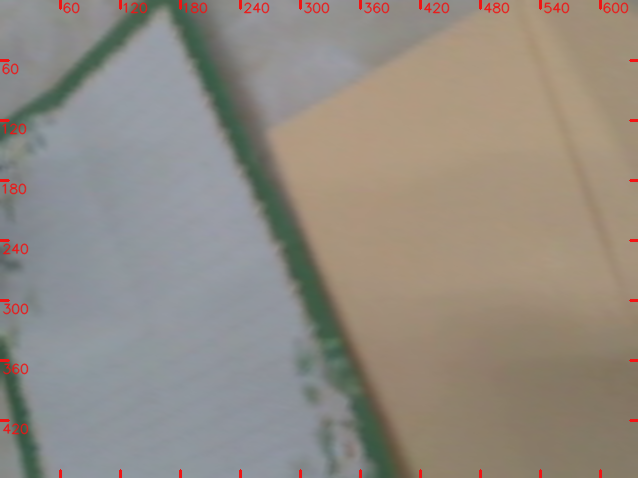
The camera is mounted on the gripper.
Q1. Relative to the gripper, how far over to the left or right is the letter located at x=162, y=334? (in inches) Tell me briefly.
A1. Around 2.0 in to the left.

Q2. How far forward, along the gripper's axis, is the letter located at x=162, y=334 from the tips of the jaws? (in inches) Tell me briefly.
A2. 6.5 in from the fingertips.

